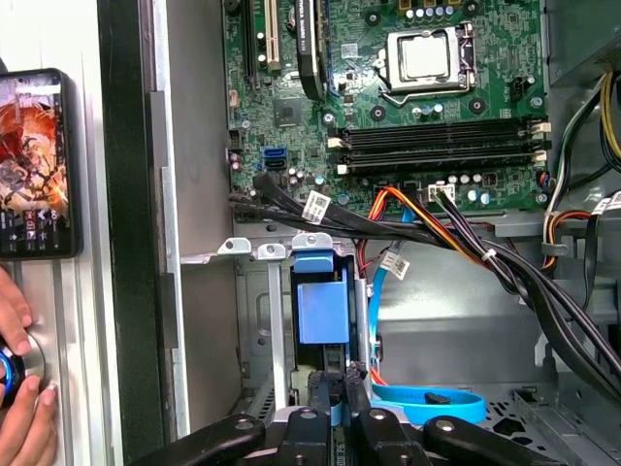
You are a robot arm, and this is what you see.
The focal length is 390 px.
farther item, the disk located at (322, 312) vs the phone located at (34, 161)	the phone
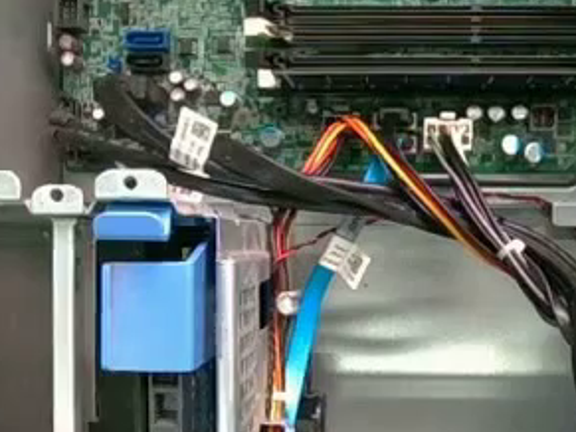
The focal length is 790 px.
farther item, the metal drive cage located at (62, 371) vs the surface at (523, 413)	the surface at (523, 413)
